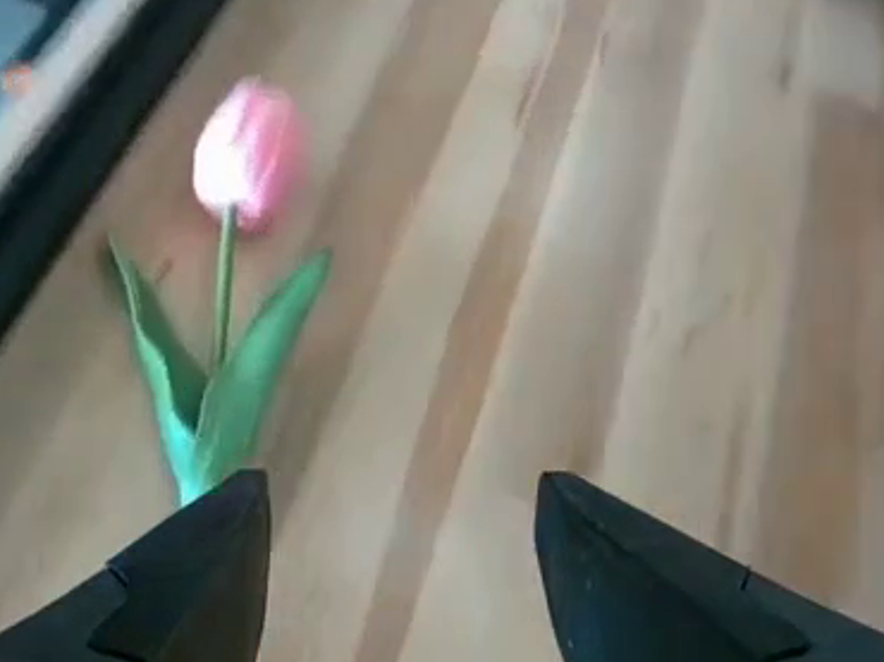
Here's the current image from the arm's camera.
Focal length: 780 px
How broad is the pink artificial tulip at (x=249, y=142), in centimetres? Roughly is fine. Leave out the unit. 3
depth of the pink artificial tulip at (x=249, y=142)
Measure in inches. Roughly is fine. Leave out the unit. 9
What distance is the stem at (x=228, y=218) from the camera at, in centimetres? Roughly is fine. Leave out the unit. 24
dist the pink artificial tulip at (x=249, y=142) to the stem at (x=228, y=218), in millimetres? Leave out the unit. 24
